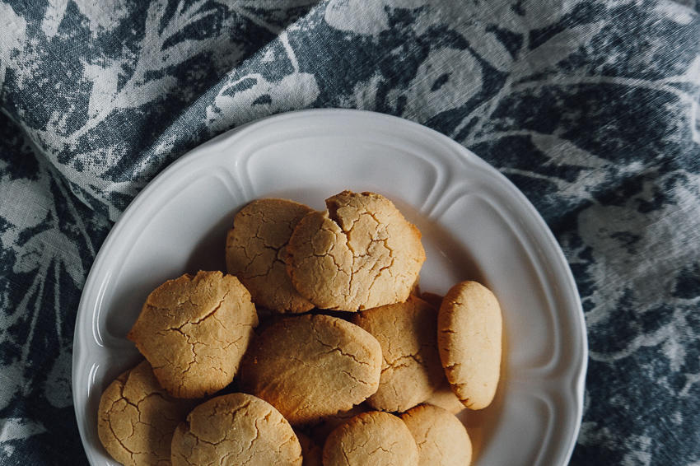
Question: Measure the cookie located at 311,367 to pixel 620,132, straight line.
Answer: Roughly 17.4 cm in a straight line.

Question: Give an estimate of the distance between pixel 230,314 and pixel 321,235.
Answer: I get 4.9 cm.

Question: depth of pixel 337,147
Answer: 37.6 cm from the camera.

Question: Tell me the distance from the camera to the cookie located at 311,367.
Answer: I'd estimate 34.7 cm.

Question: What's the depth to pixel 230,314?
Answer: Approximately 35.0 cm.

